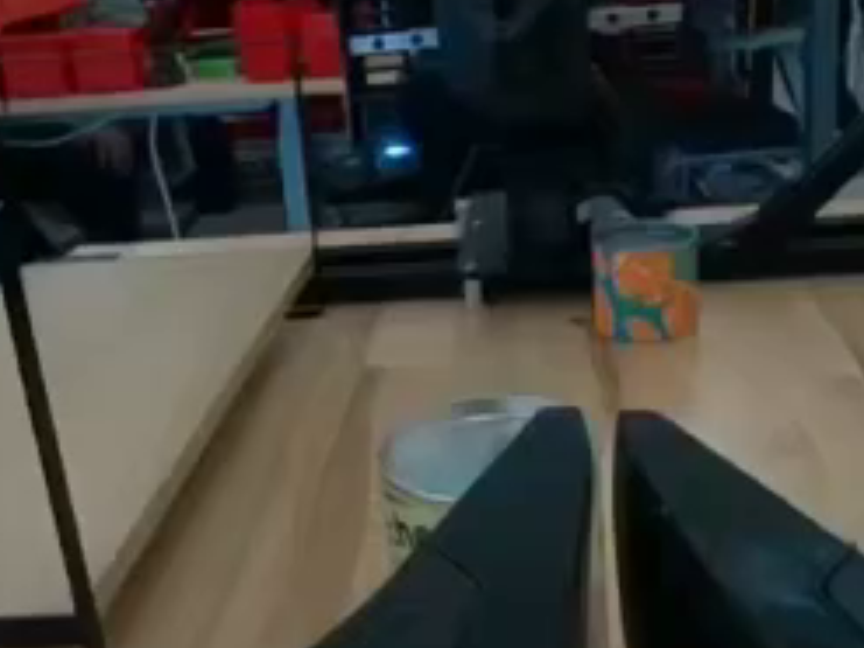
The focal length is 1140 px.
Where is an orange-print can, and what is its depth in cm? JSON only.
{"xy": [641, 250], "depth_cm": 66.3}
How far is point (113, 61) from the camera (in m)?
2.378
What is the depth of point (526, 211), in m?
0.756
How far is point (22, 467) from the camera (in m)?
0.467
